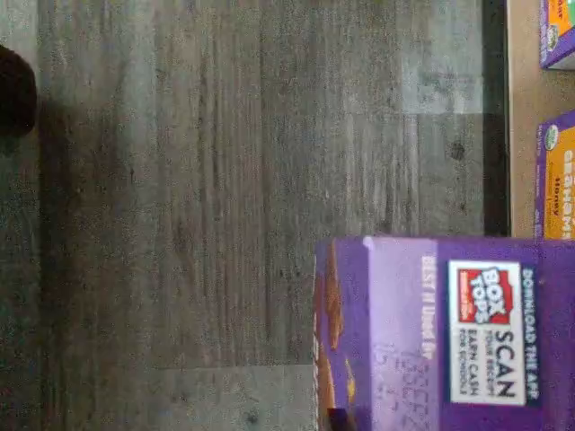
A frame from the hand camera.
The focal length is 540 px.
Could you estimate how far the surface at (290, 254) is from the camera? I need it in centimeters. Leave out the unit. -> 53.7
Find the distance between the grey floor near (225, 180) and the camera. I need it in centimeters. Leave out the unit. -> 53.4
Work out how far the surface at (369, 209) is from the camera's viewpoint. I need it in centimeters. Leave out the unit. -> 54.3
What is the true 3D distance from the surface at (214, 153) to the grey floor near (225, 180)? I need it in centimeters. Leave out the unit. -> 2.8
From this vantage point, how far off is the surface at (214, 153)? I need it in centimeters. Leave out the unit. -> 53.3
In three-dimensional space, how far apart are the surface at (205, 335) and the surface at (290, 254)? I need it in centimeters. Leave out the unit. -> 11.5
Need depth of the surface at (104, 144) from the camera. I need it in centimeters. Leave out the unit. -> 52.7
